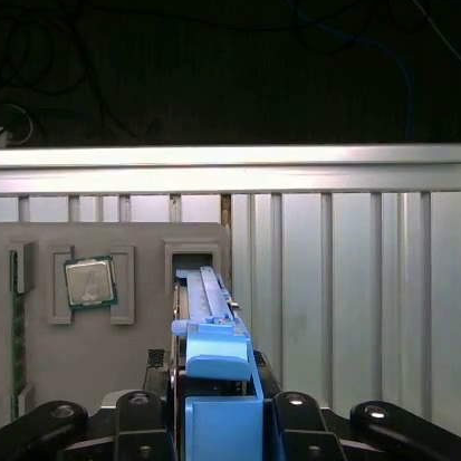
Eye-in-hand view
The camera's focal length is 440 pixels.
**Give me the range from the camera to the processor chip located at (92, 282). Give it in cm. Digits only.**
32.8

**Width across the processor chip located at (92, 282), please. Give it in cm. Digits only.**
3.6

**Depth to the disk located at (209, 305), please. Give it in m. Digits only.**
0.177

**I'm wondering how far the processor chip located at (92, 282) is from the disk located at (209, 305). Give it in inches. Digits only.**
6.7

